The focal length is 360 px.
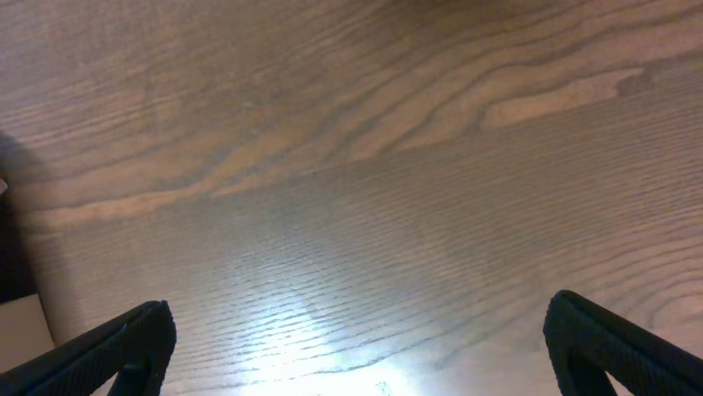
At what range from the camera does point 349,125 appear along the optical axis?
28.3 centimetres

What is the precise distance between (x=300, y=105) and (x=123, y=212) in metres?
0.178

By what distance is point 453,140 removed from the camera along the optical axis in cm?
27.7

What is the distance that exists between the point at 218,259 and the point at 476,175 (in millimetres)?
221

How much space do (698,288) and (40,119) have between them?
1.804 ft

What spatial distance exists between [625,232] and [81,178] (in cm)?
44.6

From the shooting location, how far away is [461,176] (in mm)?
279

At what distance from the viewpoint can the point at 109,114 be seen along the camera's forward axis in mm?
298

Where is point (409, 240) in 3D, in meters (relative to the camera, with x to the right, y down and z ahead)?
(0.049, 0.035, 0.285)

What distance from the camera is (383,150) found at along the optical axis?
282mm

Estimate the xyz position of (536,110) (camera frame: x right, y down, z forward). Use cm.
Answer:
(14.4, -6.6, 27.1)

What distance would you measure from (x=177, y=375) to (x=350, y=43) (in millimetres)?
317

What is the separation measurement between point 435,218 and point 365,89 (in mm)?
115

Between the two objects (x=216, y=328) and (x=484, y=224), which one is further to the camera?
(x=216, y=328)

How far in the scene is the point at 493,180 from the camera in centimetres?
27.7

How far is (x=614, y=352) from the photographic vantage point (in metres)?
0.066

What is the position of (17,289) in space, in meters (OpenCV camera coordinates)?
(-0.295, 0.083, 0.315)

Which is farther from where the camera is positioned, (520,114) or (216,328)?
(216,328)

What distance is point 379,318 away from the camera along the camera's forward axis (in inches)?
11.47

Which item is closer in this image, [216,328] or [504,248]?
[504,248]

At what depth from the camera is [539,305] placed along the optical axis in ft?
0.920
